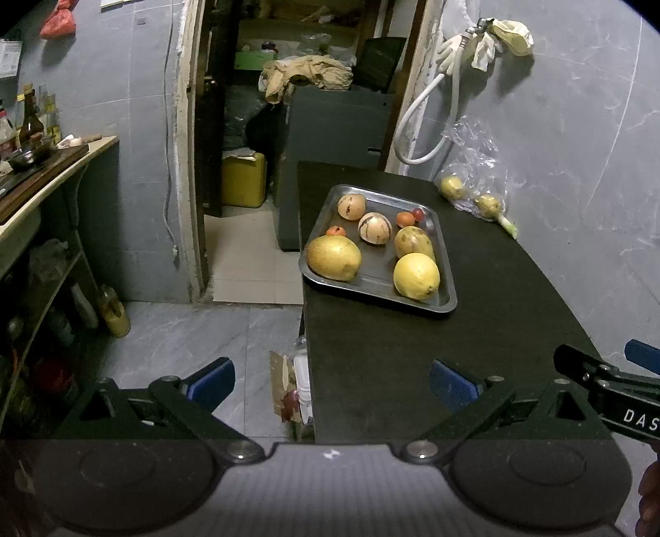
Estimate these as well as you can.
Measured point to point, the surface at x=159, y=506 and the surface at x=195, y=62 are 105 cm apart.
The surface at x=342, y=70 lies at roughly 133 cm from the camera.
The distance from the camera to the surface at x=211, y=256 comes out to 151 cm.
